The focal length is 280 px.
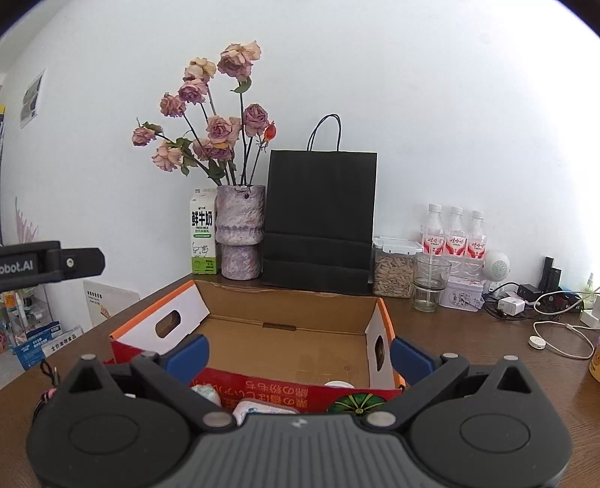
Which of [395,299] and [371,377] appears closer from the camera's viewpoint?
[371,377]

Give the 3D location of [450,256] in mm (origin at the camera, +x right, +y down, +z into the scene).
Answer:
(368, -35, 614)

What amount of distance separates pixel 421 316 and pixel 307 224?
0.320 m

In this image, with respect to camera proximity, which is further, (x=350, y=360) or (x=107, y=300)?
(x=107, y=300)

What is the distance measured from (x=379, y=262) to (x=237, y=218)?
1.140 feet

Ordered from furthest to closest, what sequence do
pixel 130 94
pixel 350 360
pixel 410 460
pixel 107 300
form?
pixel 107 300
pixel 130 94
pixel 350 360
pixel 410 460

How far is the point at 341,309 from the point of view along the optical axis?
44.9 cm

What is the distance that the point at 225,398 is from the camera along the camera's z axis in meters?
0.254

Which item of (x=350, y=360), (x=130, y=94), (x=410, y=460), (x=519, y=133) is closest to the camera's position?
(x=410, y=460)

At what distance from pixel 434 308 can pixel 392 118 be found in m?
0.476

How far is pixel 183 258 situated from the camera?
85.9 centimetres

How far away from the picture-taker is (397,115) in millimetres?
603

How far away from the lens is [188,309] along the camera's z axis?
43.5 cm

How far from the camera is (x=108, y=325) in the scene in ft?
1.385

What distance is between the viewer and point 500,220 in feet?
1.983

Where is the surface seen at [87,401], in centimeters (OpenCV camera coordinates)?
(-5.4, 3.3, 5.0)

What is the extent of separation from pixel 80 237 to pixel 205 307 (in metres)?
1.001

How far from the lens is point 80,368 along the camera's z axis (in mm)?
64

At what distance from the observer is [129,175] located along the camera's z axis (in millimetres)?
828

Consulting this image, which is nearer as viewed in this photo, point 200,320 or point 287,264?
point 200,320

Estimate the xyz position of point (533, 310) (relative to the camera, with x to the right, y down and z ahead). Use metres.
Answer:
(0.601, 0.101, 0.532)

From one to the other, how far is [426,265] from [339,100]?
0.469 metres

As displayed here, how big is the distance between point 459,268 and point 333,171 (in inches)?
15.40
